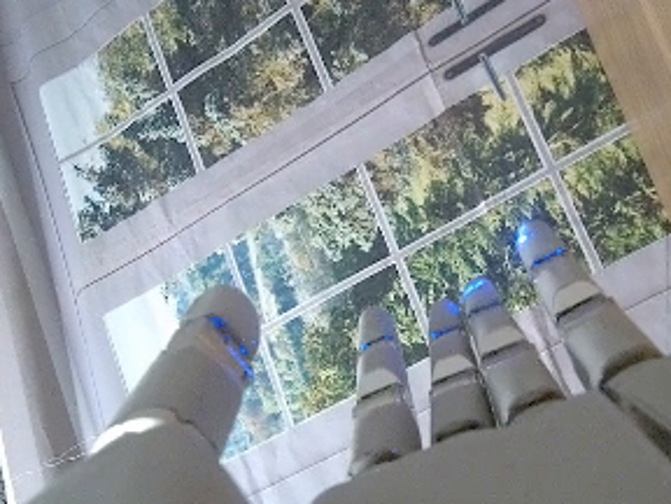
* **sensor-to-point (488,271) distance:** 561 mm.
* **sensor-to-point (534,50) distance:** 573 mm.
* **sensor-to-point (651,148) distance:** 468 mm.
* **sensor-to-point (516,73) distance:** 578 mm.
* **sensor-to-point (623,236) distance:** 508 mm.
